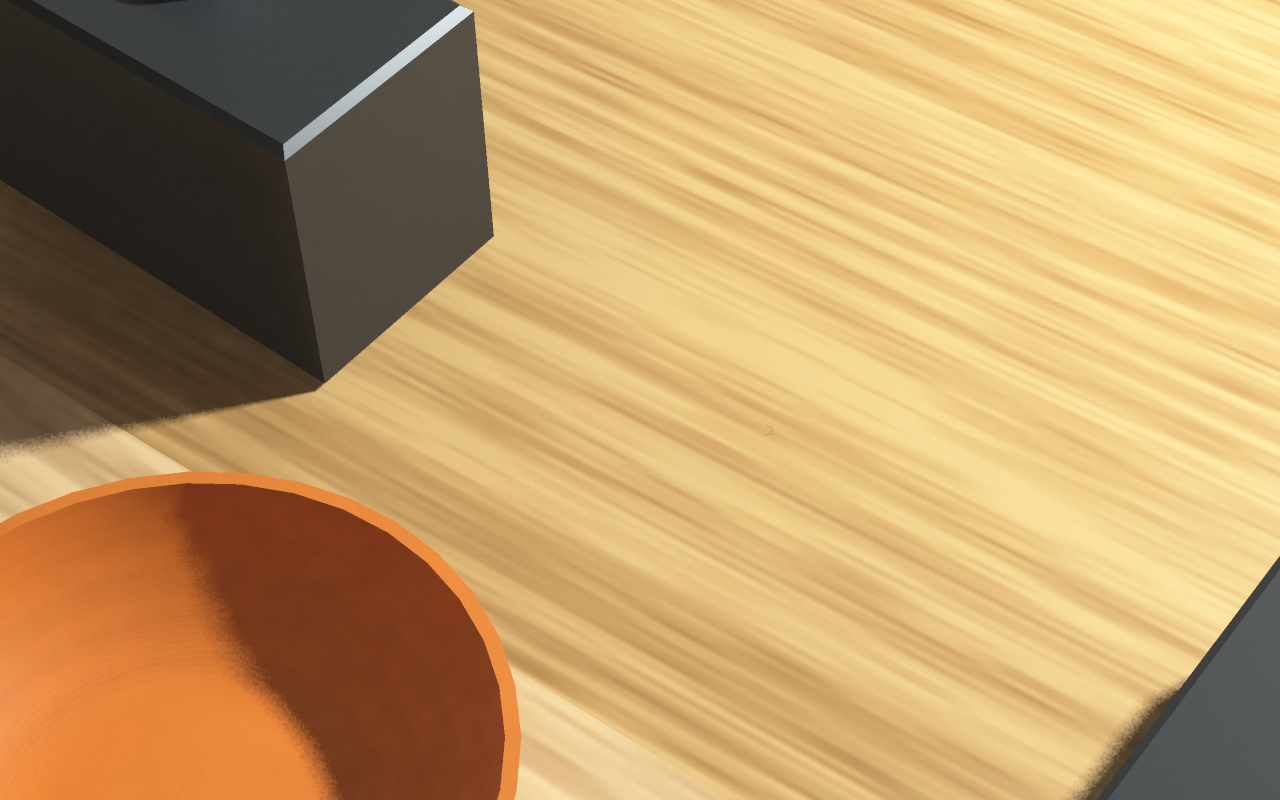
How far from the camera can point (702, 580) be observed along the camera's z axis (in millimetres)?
489

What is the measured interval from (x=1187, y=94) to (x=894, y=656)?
191 mm

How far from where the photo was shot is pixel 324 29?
0.496m

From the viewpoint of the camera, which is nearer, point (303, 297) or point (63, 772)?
point (63, 772)

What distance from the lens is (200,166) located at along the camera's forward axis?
19.58 inches

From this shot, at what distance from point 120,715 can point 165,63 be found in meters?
0.137

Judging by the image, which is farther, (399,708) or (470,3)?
(470,3)

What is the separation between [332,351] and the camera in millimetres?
521

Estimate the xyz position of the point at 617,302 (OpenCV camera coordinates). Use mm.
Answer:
(-5, -23, 542)

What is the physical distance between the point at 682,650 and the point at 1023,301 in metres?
0.127

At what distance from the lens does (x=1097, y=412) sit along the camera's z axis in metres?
0.518

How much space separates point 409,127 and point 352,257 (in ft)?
0.103

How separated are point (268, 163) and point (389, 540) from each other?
3.28 inches

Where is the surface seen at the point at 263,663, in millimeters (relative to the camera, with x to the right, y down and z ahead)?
(-76, 53, 470)

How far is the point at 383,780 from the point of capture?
0.451 meters

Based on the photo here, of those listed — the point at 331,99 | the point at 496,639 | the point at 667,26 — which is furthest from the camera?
the point at 667,26

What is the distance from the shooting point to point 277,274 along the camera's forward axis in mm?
506

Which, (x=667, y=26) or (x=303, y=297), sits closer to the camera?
(x=303, y=297)

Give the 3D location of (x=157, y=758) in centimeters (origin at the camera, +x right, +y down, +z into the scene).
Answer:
(-9.5, 7.1, 45.7)

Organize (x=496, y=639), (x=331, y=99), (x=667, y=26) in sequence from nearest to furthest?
(x=496, y=639) → (x=331, y=99) → (x=667, y=26)

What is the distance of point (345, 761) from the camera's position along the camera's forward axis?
45.6cm

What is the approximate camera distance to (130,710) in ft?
1.524

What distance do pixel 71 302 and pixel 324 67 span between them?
0.329ft
